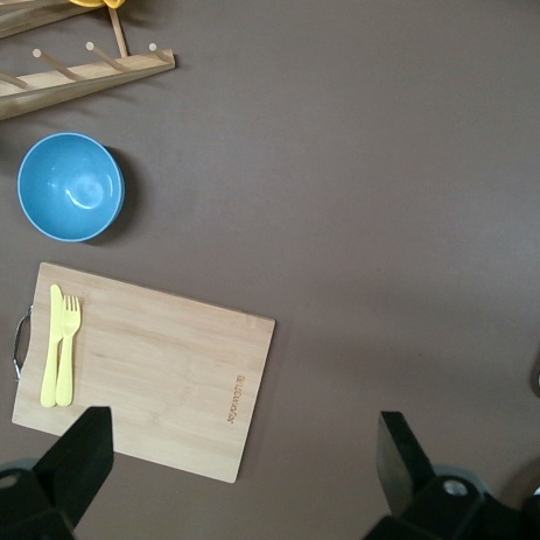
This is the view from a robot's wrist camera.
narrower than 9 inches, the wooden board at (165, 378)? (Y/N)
N.

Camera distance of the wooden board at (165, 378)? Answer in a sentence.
The wooden board at (165, 378) appears at a camera distance of 619 millimeters.

